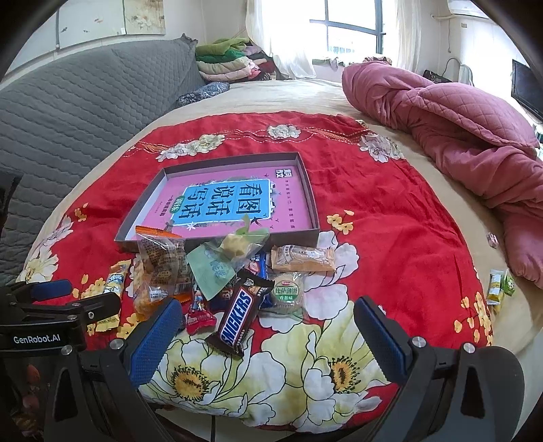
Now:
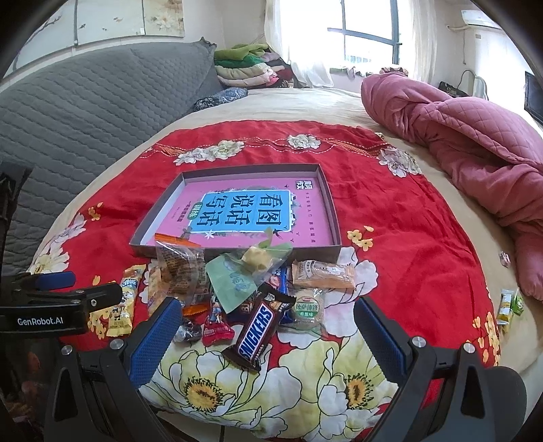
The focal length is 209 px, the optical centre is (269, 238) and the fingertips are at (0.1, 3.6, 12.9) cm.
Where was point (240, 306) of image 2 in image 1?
[221, 292]
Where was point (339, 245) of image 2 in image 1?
[318, 229]
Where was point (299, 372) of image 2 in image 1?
[282, 356]
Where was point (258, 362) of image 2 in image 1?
[240, 348]
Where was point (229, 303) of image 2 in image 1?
[210, 290]
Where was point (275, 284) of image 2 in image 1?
[255, 270]
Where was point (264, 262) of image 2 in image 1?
[242, 248]
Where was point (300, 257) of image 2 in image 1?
[279, 242]
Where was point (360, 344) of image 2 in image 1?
[343, 326]
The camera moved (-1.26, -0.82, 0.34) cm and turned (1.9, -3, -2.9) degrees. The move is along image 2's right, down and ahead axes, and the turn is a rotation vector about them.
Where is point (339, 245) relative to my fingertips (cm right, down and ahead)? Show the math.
Match in image 1: (318, 229)
Lens distortion: too large to triangulate
Estimated depth: about 23.7 cm
Right of the camera: about 8.4 cm
Down from the camera: about 0.9 cm
From the fingertips = (right, down, depth) - fingertips = (8.4, 0.9, 23.7) - (0.1, 3.6, 12.9) = (8.3, -2.7, 10.8) cm
Is that point where the fingertips would close? no
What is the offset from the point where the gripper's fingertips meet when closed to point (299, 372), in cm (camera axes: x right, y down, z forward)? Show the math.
Match in image 1: (282, 356)
Lens distortion: too large to triangulate
Estimated depth: about 16.3 cm
Right of the camera: about 2.8 cm
Down from the camera: about 12.4 cm
From the fingertips = (right, down, depth) - fingertips = (2.8, 12.4, 16.3) - (0.1, 3.6, 12.9) = (2.7, 8.8, 3.4) cm
Is that point where the fingertips would close? no
